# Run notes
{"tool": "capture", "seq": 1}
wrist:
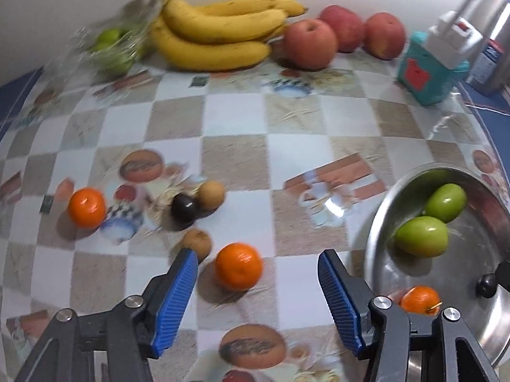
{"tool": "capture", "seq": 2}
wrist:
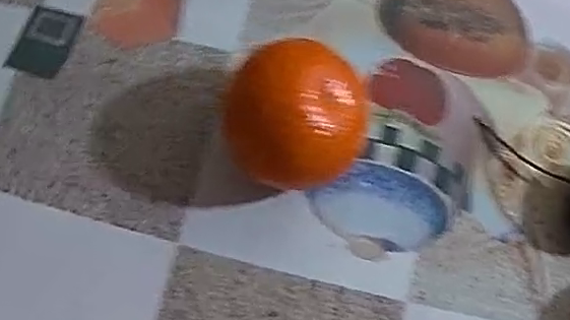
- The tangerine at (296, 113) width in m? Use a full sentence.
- To fit around the tangerine at (296, 113), the fingers should spread 0.037 m.
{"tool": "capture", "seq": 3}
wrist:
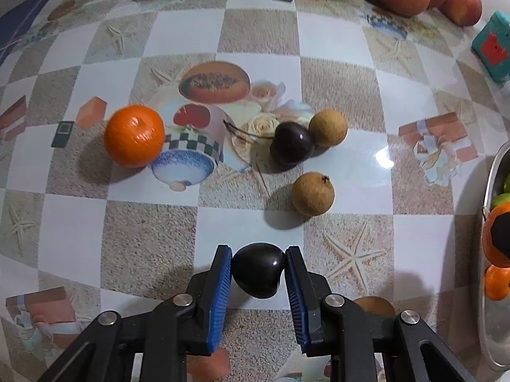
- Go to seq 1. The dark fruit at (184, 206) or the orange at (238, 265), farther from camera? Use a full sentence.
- Comparing the orange at (238, 265) and the dark fruit at (184, 206), the more distant object is the dark fruit.
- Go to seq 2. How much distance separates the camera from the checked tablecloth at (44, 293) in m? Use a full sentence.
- From the lens, the checked tablecloth at (44, 293) is about 0.173 m away.
